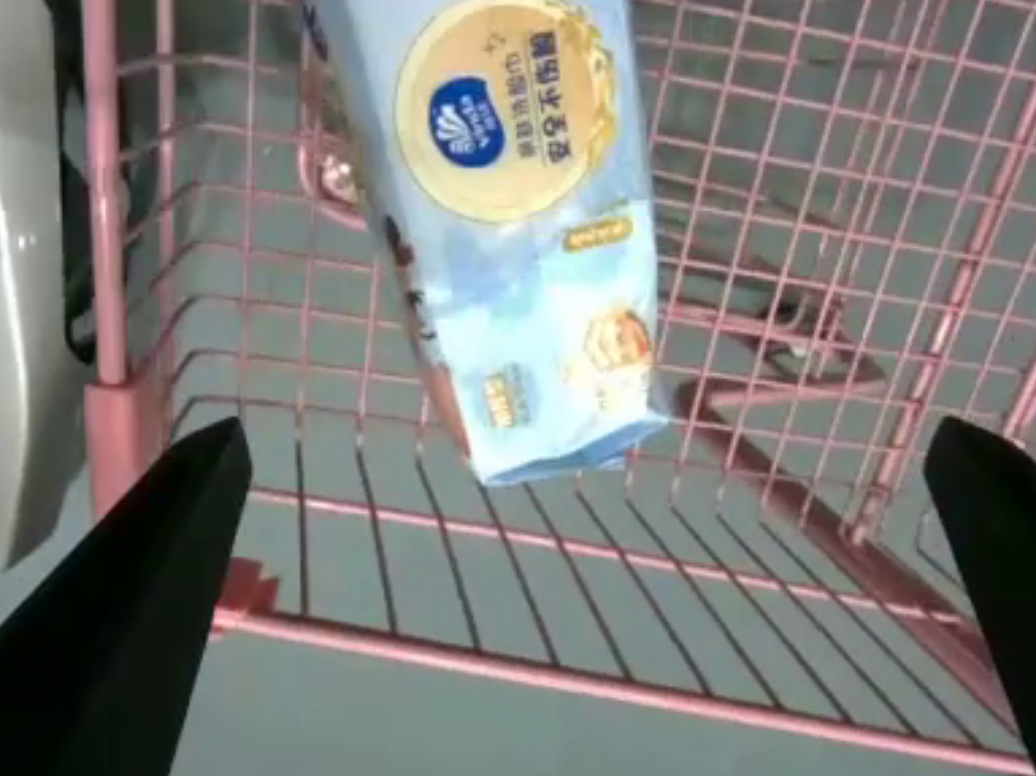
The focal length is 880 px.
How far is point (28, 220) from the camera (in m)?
0.68
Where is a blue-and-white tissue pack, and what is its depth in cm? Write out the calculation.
Pixel: (512, 233)
Endpoints: (390, 242), (653, 207)
Apparent span = sqrt((653 - 390)**2 + (242 - 207)**2) = 265 px
Real span ~ 7.5 cm
Distance from the camera = focal length * real span / apparent span = 880 * 7.5 / 265 = 24.9 cm
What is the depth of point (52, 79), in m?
0.66
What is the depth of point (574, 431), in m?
0.28
